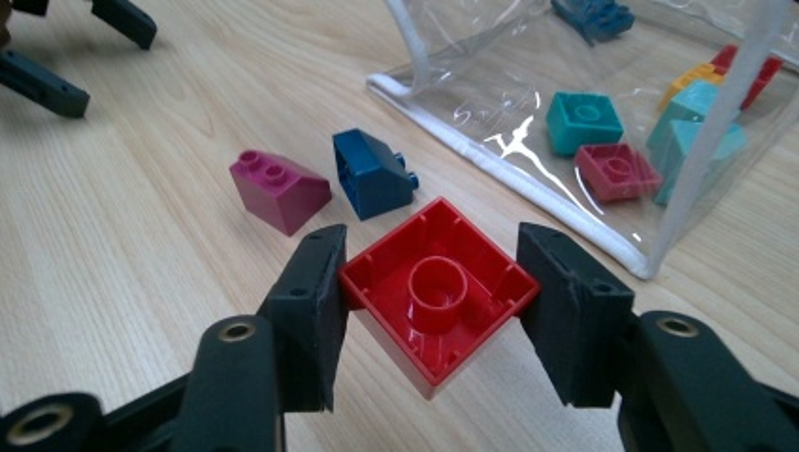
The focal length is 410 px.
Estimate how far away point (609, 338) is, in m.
0.073
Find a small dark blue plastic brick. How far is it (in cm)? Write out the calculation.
Location: (377, 183)
Edges: (360, 129), (389, 209)
Size in the image = √((389 − 360)² + (209 − 129)²) = 85 px
True size ≈ 4.1 cm
Distance from the camera = focal length × true size ÷ size in the image = 410 × 4.1 ÷ 85 = 19.8 cm
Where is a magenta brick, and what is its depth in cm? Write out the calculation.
Location: (283, 193)
Edges: (234, 164), (315, 212)
Size in the image = √((315 − 234)² + (212 − 164)²) = 94 px
True size ≈ 4.3 cm
Distance from the camera = focal length × true size ÷ size in the image = 410 × 4.3 ÷ 94 = 18.8 cm
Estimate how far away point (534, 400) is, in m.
0.151
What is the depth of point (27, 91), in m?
0.229
